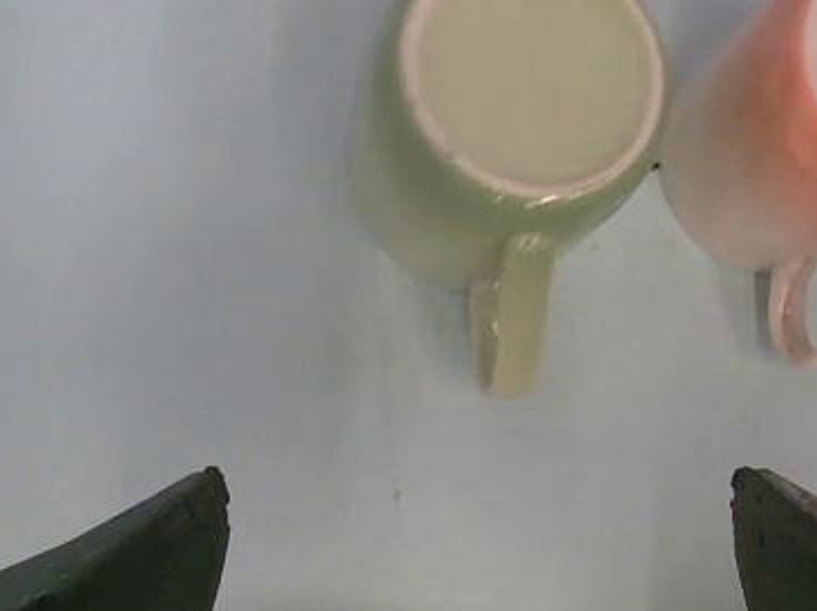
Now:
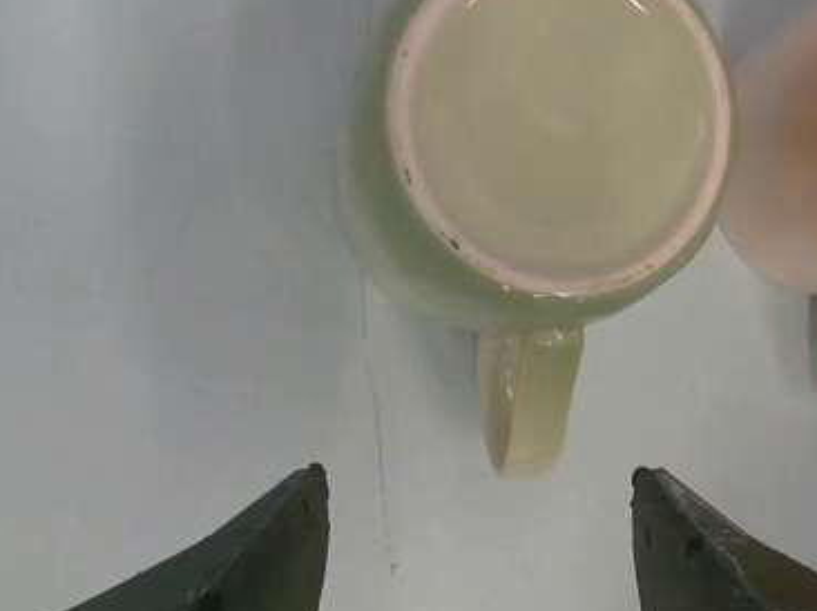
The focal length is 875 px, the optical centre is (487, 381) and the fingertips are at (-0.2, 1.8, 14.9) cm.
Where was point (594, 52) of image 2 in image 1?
[555, 19]
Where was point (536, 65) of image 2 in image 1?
[512, 28]
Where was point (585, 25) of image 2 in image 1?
out of view
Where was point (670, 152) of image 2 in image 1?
[616, 96]
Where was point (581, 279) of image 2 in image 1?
[550, 187]
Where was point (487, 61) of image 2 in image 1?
[475, 24]
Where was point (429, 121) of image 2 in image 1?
[432, 66]
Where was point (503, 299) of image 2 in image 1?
[491, 203]
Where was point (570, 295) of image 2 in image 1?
[542, 201]
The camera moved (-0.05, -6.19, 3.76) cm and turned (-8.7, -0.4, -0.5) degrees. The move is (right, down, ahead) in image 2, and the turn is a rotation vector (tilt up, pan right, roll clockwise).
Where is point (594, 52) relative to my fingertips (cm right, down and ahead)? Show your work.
Match in image 1: (555, 19)
Lens distortion: small
Without the rotation = (555, 19) rotated by (8.7, 0.4, 0.5) degrees = (571, -148)
Parallax in y = -148 − 52 = -200 px
Pixels from centre = -148 − 381 = -529 px
Depth = (focal length × move down − pixels from centre × move ahead) / parallax = (875 × (-6.19) − (-529) × 3.76) / (-200) = (-5416.25 − (-1989.04)) / (-200) = -3427.21 / (-200) = 17.1 cm
Right of the camera = (x − centre x) × depth / focal length = (594 − 487) × 17.1 / 875 = 2.1 cm
Down from the camera = (y − centre y) × depth / focal length = (52 − 381) × 17.1 / 875 = -6.4 cm
Offset = (right, down, depth) − fingertips = (2.1, -6.4, 17.1) − (-0.2, 1.8, 14.9) = (2.3, -8.2, 2.2) cm
Is that point where the fingertips would close? no
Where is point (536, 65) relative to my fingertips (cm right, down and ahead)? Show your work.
Match in image 1: (512, 28)
Lens distortion: small
Without the rotation = (512, 28) rotated by (8.7, 0.4, 0.5) degrees = (524, -138)
Parallax in y = -138 − 65 = -203 px
Pixels from centre = -138 − 381 = -519 px
Depth = (focal length × move down − pixels from centre × move ahead) / parallax = (875 × (-6.19) − (-519) × 3.76) / (-203) = (-5416.25 − (-1951.44)) / (-203) = -3464.81 / (-203) = 17.1 cm
Right of the camera = (x − centre x) × depth / focal length = (536 − 487) × 17.1 / 875 = 1.0 cm
Down from the camera = (y − centre y) × depth / focal length = (65 − 381) × 17.1 / 875 = -6.2 cm
Offset = (right, down, depth) − fingertips = (1.0, -6.2, 17.1) − (-0.2, 1.8, 14.9) = (1.2, -8.0, 2.2) cm
Is that point where the fingertips would close? no
